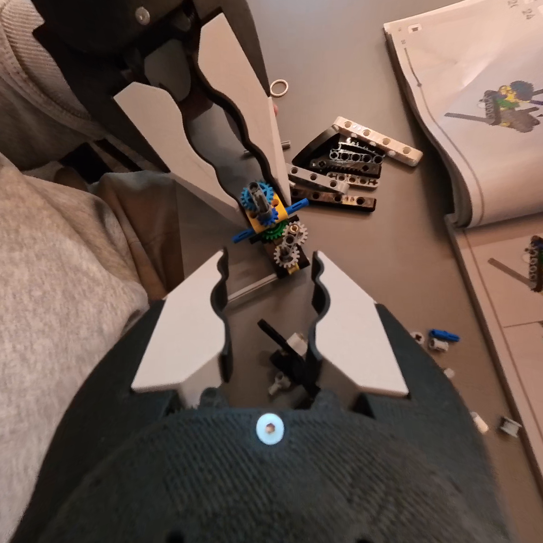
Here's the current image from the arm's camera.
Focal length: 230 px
Operator: Let me know the depth of point (312,15). Report lengths in inches. Leave out the unit.
Robot: 8.2
Operator: Need to know the nearer one: point (430,422) or point (181,180).
Robot: point (430,422)
Operator: Is point (45,244) less than 4 in away from where the picture was taken?
Robot: no
Operator: Kindly provide the distance between point (181,180) and point (135,80). Report lengths in inches. Leave out the unit.
Robot: 2.1
Operator: What is the distance between point (44,271) and point (430,422), measured point to point in inches? Leave out the unit.
Robot: 8.5
